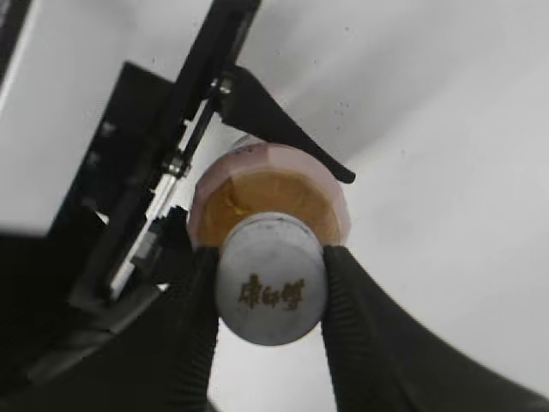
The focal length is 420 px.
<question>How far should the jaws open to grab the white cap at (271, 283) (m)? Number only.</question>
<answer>0.026</answer>
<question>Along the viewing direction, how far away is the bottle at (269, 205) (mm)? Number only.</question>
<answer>136</answer>
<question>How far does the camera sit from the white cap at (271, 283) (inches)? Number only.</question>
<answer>3.8</answer>
